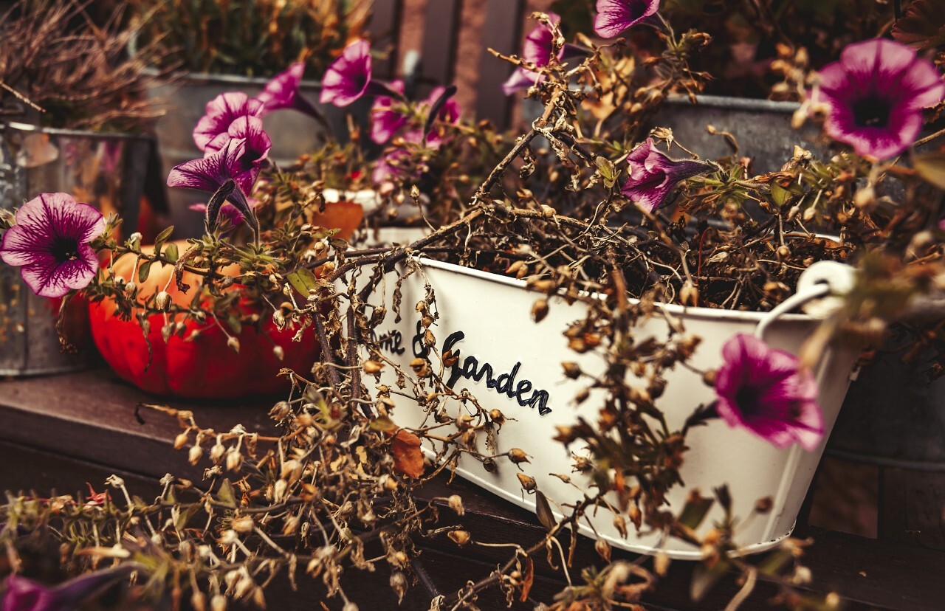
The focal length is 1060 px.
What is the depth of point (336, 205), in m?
0.830
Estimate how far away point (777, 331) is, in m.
0.533
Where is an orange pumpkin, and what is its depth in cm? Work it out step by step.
Pixel: (208, 346)
Edge pixels: (102, 355), (312, 330)
Size in pixels = √((312 - 102)² + (355 - 330)²) = 211 px
Actual size ≈ 16.3 cm
Depth = focal length · actual size / size in pixels = 1060 · 16.3 / 211 = 81.9 cm
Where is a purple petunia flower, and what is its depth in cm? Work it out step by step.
Pixel: (768, 394)
Edge pixels: (722, 347), (819, 443)
Size in pixels = √((819 - 722)² + (443 - 347)²) = 136 px
Actual size ≈ 6.4 cm
Depth = focal length · actual size / size in pixels = 1060 · 6.4 / 136 = 49.9 cm
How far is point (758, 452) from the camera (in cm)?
55.5
